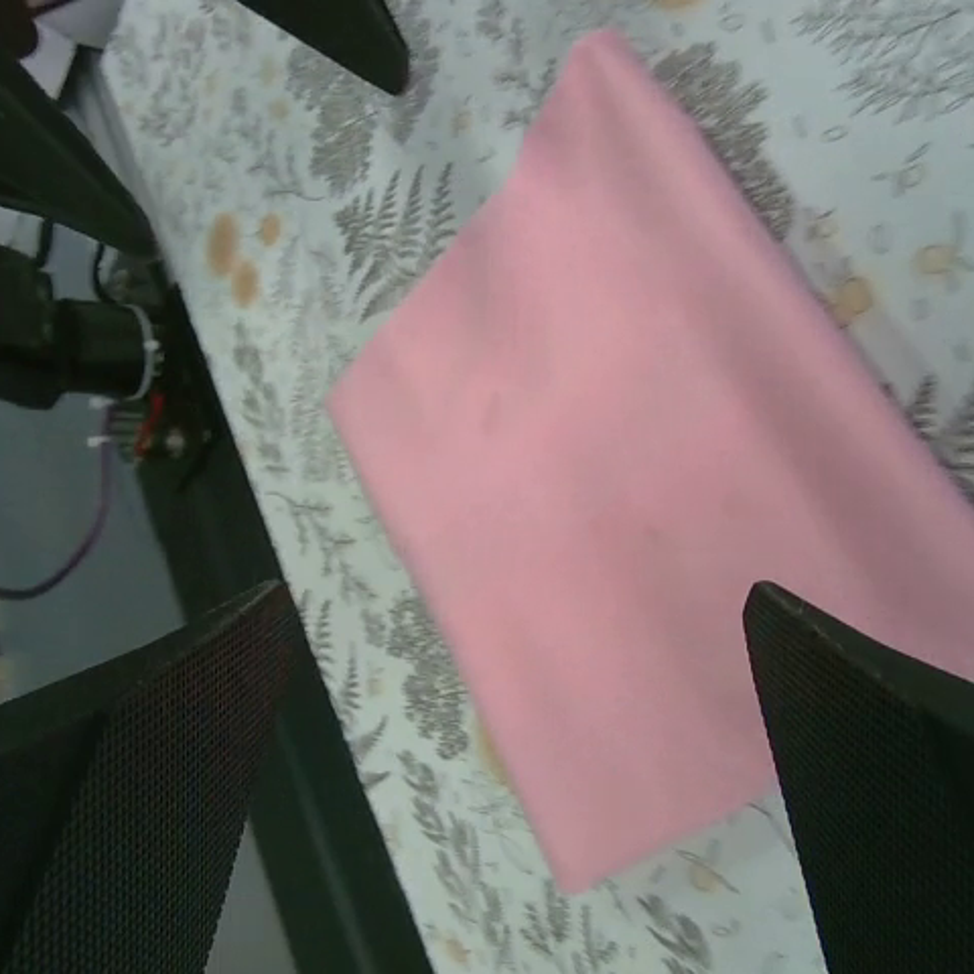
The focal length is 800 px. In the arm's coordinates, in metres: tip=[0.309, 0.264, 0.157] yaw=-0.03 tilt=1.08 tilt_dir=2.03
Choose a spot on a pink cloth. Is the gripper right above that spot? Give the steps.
Pink cloth: at (611, 425)
Spot straight below the gripper: (796, 566)
Offset right in the image ≈ -0.061 m
Offset up in the image ≈ 0.047 m
Image right, in the arm's axes = (cos(yaw), sin(yaw)) = (cos(-0.03), sin(-0.03)) = (1.000, -0.030)
Image up, in the arm's axes = (-sin(yaw), cos(yaw)) = (0.030, 1.000)
Move = offset right · image right + offset up · image up = -0.061 · (1.000, -0.030) + 0.047 · (0.030, 1.000) = (-0.060, 0.049) m
New position = tip + move = (0.309, 0.264) + (-0.060, 0.049) = (0.249, 0.313) m
Length of the move = √((-0.060)² + 0.049²) = 0.077 m
Lined up (within 0.02 m)? 0.077 ≥ 0.02, so no
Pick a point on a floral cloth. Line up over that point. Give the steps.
Floral cloth: at (954, 161)
Spot straight below the gripper: (796, 566)
Offset right in the image ≈ 0.044 m
Offset up in the image ≈ 0.117 m
Image right, in the arm's axes = (cos(yaw), sin(yaw)) = (cos(-0.03), sin(-0.03)) = (1.000, -0.030)
Image up, in the arm's axes = (-sin(yaw), cos(yaw)) = (0.030, 1.000)
Move = offset right · image right + offset up · image up = 0.044 · (1.000, -0.030) + 0.117 · (0.030, 1.000) = (0.048, 0.116) m
New position = tip + move = (0.309, 0.264) + (0.048, 0.116) = (0.357, 0.380) m
Length of the move = √(0.048² + 0.116²) = 0.126 m
Already lined up (within 0.02 m)? 0.126 ≥ 0.02, so no
